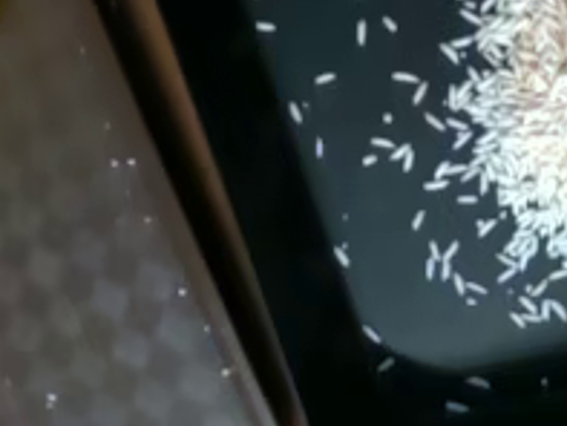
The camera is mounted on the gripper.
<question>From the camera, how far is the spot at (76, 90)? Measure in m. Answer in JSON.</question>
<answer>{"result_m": 0.29}</answer>
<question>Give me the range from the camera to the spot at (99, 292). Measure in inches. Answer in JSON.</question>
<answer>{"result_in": 12}</answer>
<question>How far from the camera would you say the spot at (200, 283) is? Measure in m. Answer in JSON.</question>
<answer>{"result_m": 0.29}</answer>
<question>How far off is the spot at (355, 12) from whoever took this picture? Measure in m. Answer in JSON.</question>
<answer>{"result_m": 0.26}</answer>
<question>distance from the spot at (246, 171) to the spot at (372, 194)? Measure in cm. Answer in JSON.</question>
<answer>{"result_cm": 4}</answer>
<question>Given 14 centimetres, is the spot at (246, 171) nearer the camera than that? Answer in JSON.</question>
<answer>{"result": false}</answer>
